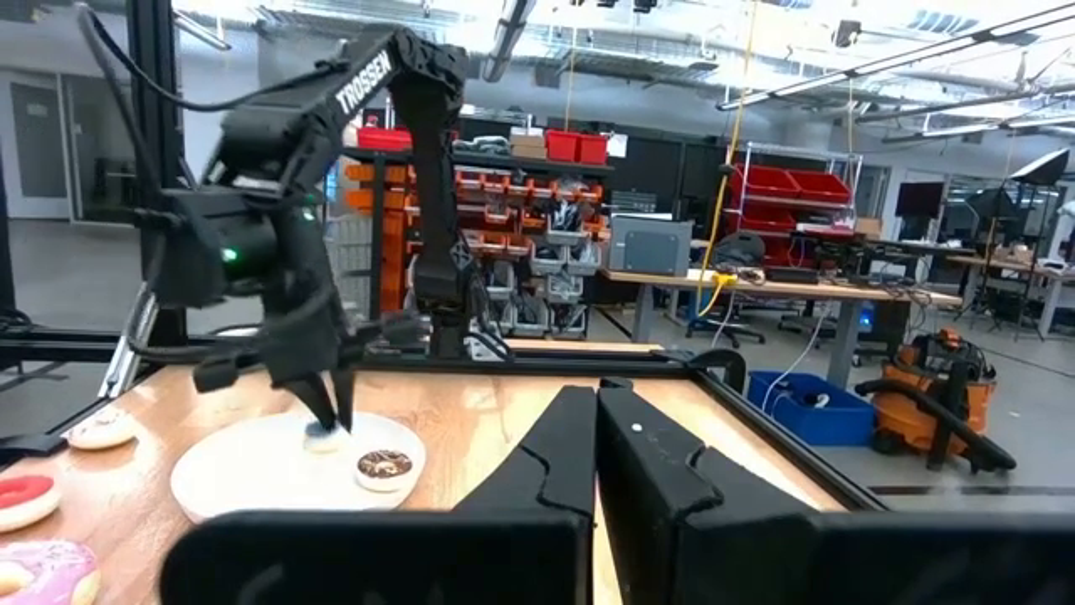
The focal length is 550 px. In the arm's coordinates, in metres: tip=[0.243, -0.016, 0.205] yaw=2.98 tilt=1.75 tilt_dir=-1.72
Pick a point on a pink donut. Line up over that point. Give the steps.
Pink donut: pixel (51, 573)
Where the gripper would land: below the picture
Gap right in the picture ~ -0.272 m
Gap up in the picture ~ 0.165 m
Picture right, in the arm's axes = (cos(yaw), sin(yaw)) = (cos(2.98), sin(2.98)) = (-0.987, 0.161)
Picture up, in the arm's axes = (-sin(yaw), cos(yaw)) = (-0.161, -0.987)
Move = gap right * picture right + gap up * picture up = -0.272 * (-0.987, 0.161) + 0.165 * (-0.161, -0.987) = (0.242, -0.207) m
Goal = tip + move = (0.243, -0.016) + (0.242, -0.207) = (0.485, -0.223) m
Distance to move = sqrt(0.242**2 + (-0.207)**2) = 0.318 m
Lined up before moving (within 0.02 m)? 0.318 >= 0.02, so no
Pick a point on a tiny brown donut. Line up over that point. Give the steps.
Tiny brown donut: pixel (382, 469)
Where the gripper would land: below the picture
Gap right in the picture ~ -0.132 m
Gap up in the picture ~ 0.323 m
Picture right, in the arm's axes = (cos(yaw), sin(yaw)) = (cos(2.98), sin(2.98)) = (-0.987, 0.161)
Picture up, in the arm's axes = (-sin(yaw), cos(yaw)) = (-0.161, -0.987)
Move = gap right * picture right + gap up * picture up = -0.132 * (-0.987, 0.161) + 0.323 * (-0.161, -0.987) = (0.078, -0.340) m
Goal = tip + move = (0.243, -0.016) + (0.078, -0.340) = (0.321, -0.356) m
Distance to move = sqrt(0.078**2 + (-0.340)**2) = 0.349 m
Lined up before moving (within 0.02 m)? 0.349 >= 0.02, so no
